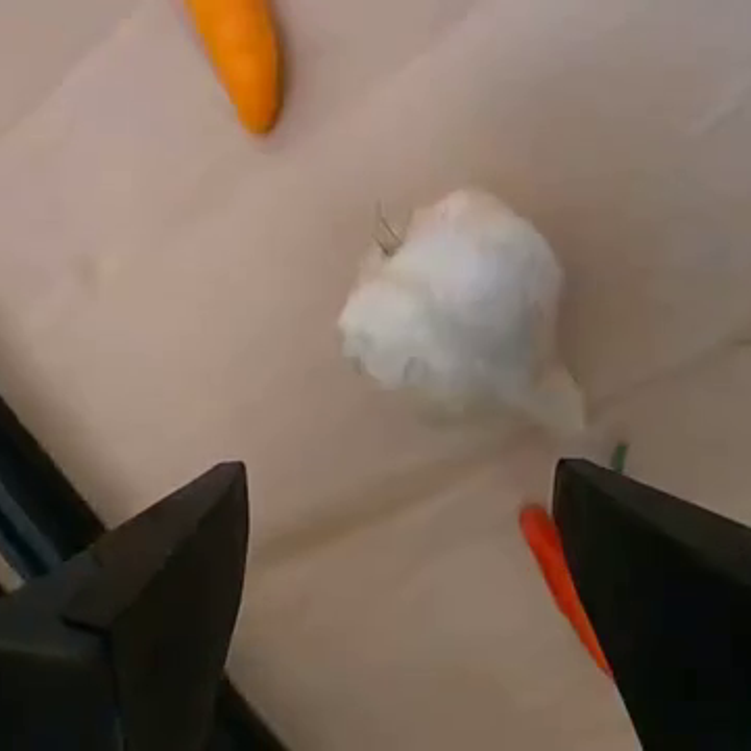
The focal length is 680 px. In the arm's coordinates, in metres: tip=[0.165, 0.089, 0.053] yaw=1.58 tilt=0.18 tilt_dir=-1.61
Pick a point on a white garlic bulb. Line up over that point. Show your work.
White garlic bulb: at (447, 320)
Where the gripper would land: (424, 371)
Error right in the picture ≈ 0.006 m
Error up in the picture ≈ 0.023 m
Picture right, in the arm's axes = (cos(yaw), sin(yaw)) = (cos(1.58), sin(1.58)) = (-0.009, 1.000)
Picture up, in the arm's axes = (-sin(yaw), cos(yaw)) = (-1.000, -0.009)
Move = error right * picture right + error up * picture up = 0.006 * (-0.009, 1.000) + 0.023 * (-1.000, -0.009) = (-0.023, 0.006) m
Target = tip + move = (0.165, 0.089) + (-0.023, 0.006) = (0.142, 0.095) m
Distance to move = sqrt((-0.023)^2 + 0.006^2) = 0.024 m
Lined up to begin with (within 0.02 m)? 0.024 >= 0.02, so no
